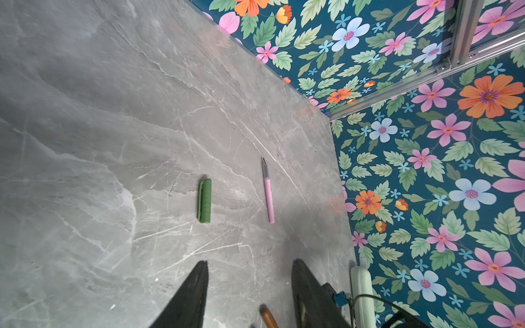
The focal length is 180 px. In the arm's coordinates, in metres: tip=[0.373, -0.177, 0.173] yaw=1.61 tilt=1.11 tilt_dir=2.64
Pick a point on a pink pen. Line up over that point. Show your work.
Pink pen: at (265, 166)
Spot straight below the gripper: (141, 263)
Offset right in the picture ≈ 0.193 m
Offset up in the picture ≈ 0.159 m
Picture right, in the arm's axes = (cos(yaw), sin(yaw)) = (cos(1.61), sin(1.61)) = (-0.039, 0.999)
Picture up, in the arm's axes = (-sin(yaw), cos(yaw)) = (-0.999, -0.039)
Move = offset right × picture right + offset up × picture up = 0.193 × (-0.039, 0.999) + 0.159 × (-0.999, -0.039) = (-0.166, 0.187) m
New position = tip + move = (0.373, -0.177) + (-0.166, 0.187) = (0.207, 0.010) m
Length of the move = √((-0.166)² + 0.187²) = 0.250 m
Lined up before moving (within 0.02 m)? 0.250 ≥ 0.02, so no
